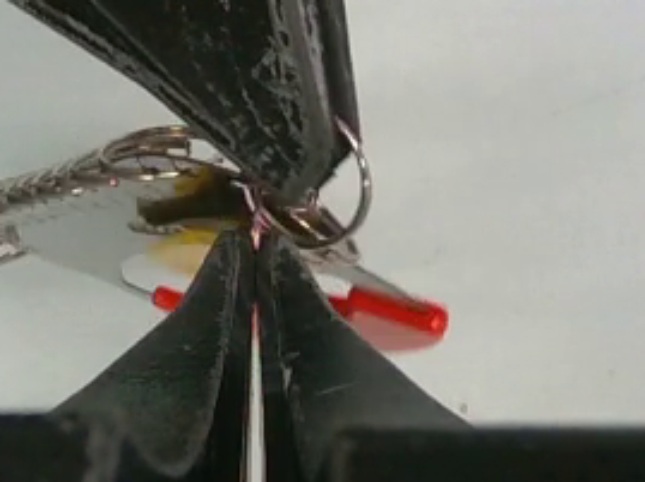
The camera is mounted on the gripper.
Seen from the camera, point 387,444 lies at a depth of 4 cm.
The z-distance from the camera to point 399,217 is 43 cm.
From where the picture was taken, point 197,320 is about 10 cm away.
The 3D distance between point 387,444 and point 579,212 comes to 47 cm.
Point 392,236 appears at a camera distance of 43 cm.
Point 451,370 is more remote from the camera than point 322,322 by 32 cm.
